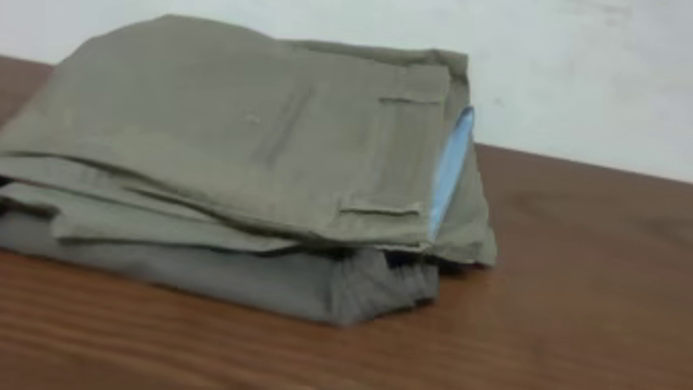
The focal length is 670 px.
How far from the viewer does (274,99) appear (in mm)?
495

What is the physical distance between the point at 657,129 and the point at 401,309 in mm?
322

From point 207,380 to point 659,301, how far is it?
0.931ft

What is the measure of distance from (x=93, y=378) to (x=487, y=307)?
8.41 inches

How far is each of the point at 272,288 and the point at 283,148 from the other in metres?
0.111

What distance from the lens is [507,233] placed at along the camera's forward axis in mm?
467

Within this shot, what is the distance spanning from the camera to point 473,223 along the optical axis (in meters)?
0.414

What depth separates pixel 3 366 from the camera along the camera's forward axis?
1.067 ft

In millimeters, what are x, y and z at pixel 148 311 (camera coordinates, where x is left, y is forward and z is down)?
(103, 367, 62)

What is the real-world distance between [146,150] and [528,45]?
31.8 centimetres

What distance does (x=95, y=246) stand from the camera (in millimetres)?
391

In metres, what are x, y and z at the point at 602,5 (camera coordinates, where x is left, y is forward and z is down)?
(-0.206, 0.519, -0.154)

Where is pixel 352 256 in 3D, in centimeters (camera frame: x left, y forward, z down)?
(-0.5, 37.9, 3.5)

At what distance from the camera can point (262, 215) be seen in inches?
14.85

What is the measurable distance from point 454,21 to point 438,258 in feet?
0.782

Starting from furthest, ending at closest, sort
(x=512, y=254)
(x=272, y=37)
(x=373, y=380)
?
(x=272, y=37), (x=512, y=254), (x=373, y=380)

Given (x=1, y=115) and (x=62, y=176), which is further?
(x=1, y=115)

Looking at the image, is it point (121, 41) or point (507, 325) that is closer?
point (507, 325)

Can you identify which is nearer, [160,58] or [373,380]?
[373,380]

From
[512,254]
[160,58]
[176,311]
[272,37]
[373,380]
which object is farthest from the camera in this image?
[272,37]

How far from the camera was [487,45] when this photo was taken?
554mm

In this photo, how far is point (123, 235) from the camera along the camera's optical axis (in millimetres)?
381

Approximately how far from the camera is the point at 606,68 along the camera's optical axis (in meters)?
0.541
